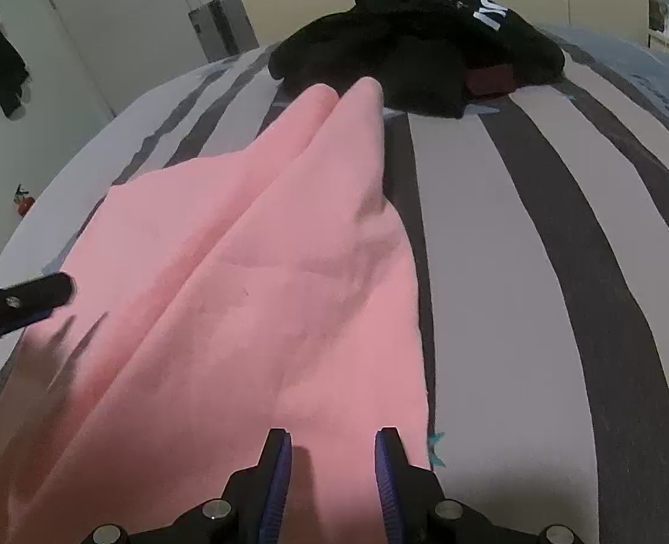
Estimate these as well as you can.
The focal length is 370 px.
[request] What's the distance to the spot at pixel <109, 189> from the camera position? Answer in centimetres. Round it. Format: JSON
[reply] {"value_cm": 38}
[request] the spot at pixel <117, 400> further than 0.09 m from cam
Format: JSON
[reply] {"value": true}
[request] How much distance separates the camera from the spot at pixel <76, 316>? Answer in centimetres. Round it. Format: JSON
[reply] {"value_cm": 22}
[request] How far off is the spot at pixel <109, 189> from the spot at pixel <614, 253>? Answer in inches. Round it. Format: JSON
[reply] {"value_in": 19}
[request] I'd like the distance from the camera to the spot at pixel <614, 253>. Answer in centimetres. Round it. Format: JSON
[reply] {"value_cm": 15}
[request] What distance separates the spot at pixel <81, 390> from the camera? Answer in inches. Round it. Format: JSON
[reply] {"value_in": 6}
